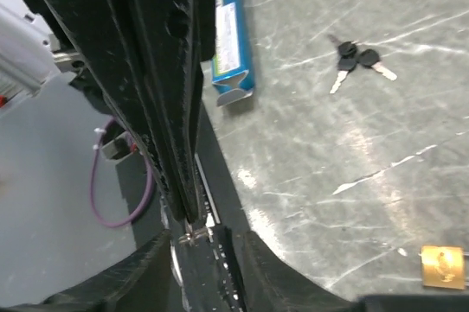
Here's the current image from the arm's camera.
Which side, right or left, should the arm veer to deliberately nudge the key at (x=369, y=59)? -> Right
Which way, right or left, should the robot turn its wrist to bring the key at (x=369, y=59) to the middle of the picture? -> Right
